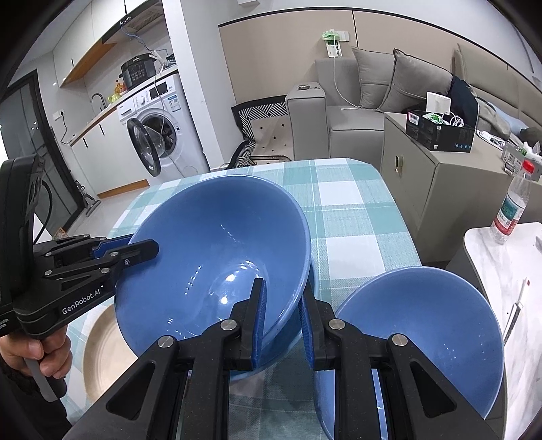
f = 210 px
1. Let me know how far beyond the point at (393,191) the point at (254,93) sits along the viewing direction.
about 75cm
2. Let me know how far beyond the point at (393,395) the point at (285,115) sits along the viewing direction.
about 148cm
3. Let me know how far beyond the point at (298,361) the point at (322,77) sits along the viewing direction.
about 96cm
